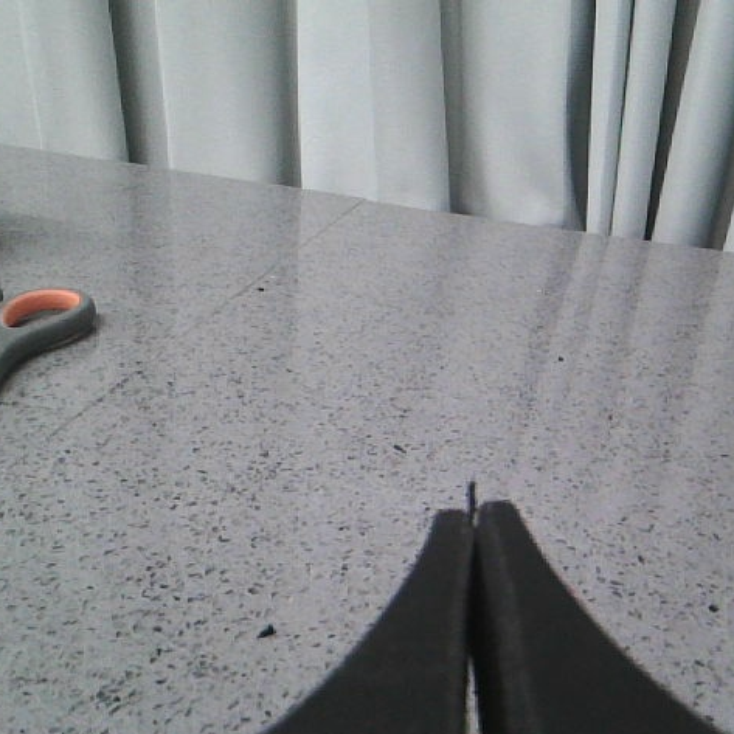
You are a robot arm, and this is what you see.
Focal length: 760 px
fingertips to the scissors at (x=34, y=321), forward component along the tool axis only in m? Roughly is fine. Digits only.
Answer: 0.24
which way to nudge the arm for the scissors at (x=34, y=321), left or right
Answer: left
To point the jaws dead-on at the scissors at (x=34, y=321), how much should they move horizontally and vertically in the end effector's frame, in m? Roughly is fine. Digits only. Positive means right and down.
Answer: (-0.20, 0.04)
